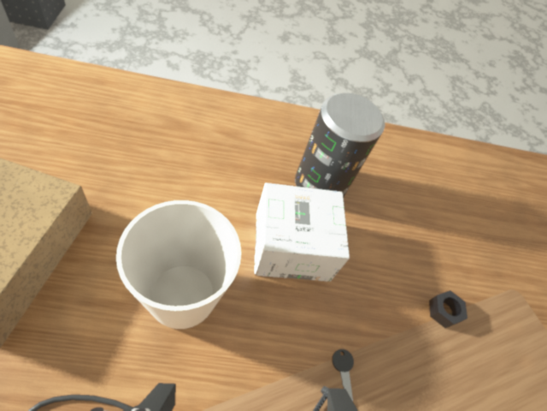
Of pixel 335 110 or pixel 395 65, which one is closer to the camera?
pixel 335 110

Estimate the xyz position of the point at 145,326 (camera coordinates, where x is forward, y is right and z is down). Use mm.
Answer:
(351, -117, 111)

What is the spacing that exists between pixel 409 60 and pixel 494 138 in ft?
2.26

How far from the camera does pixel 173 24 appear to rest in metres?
2.11

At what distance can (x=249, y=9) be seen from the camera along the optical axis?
231.8 centimetres

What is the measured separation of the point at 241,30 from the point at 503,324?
7.041 ft

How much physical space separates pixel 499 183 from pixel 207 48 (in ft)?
6.04

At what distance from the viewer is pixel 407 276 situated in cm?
43.1

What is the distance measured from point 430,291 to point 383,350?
0.306 feet

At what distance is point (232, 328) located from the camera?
0.36 m

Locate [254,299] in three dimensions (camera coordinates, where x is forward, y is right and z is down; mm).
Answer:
(384, -19, 94)

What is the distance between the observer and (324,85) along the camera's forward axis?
2063 mm

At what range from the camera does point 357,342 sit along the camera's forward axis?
0.38 metres

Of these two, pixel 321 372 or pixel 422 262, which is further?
pixel 422 262

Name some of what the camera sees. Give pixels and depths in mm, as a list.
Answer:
- can (339, 143): 370 mm
- nut (453, 305): 413 mm
- key (344, 367): 360 mm
- cup (179, 260): 376 mm
- box (300, 233): 364 mm
- bolt (321, 399): 338 mm

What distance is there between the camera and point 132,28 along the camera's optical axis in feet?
6.64

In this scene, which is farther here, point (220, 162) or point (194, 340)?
point (220, 162)

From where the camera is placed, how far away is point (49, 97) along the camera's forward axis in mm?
475
